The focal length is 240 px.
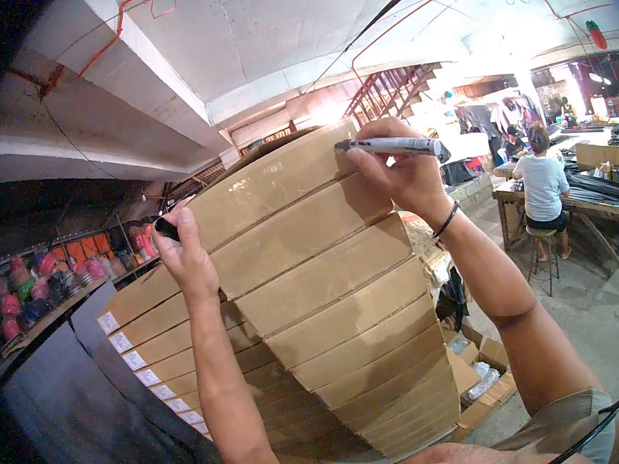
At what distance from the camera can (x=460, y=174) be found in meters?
3.956

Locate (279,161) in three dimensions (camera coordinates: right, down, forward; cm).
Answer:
(-3.5, -8.0, 26.4)

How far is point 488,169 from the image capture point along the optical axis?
4799 mm

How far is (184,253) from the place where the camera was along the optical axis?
0.811ft

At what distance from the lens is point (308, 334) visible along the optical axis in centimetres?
30.1

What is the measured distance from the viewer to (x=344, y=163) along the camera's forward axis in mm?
270

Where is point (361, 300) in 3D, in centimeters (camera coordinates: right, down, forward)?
(6.9, 9.1, 30.1)

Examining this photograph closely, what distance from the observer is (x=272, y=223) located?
0.904 feet

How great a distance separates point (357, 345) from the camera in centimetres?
31.2

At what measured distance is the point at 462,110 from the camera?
414.5cm

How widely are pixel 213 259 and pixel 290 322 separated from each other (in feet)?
0.419

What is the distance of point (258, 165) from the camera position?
10.34 inches

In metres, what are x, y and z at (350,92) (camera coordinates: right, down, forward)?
(0.698, -2.593, 3.805)
